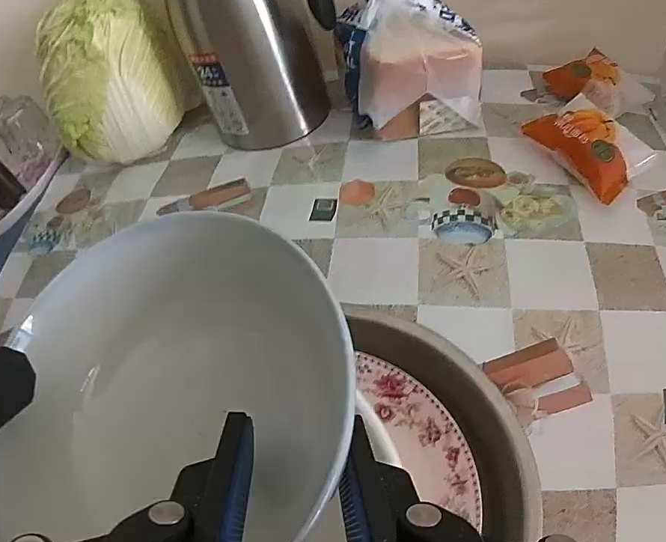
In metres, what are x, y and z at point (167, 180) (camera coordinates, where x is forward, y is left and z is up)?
(0.453, 0.171, 0.097)

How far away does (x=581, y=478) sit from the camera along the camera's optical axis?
0.22 m

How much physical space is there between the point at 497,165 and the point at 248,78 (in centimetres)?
23.5

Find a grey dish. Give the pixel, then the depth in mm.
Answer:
(503, 415), 198 mm

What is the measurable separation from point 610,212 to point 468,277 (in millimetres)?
145

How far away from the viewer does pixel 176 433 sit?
13.4 cm

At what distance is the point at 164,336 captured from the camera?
141mm

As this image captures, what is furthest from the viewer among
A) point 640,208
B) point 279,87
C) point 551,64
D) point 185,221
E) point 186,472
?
point 551,64

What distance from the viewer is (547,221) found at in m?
0.34

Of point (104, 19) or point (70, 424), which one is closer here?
point (70, 424)

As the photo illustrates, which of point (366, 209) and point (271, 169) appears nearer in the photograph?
point (366, 209)

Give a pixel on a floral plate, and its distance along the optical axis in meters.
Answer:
(429,438), 0.214 meters

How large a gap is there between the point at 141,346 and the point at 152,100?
0.37m

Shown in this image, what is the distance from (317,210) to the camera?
383 mm

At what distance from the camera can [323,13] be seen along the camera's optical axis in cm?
33.6

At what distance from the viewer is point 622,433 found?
0.763ft

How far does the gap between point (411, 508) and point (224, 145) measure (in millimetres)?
453

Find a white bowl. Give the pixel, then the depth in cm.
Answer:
(189, 346), 14.0 cm

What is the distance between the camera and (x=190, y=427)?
0.13m

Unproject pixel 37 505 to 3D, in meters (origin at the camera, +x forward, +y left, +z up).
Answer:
(0.108, 0.092, -0.073)
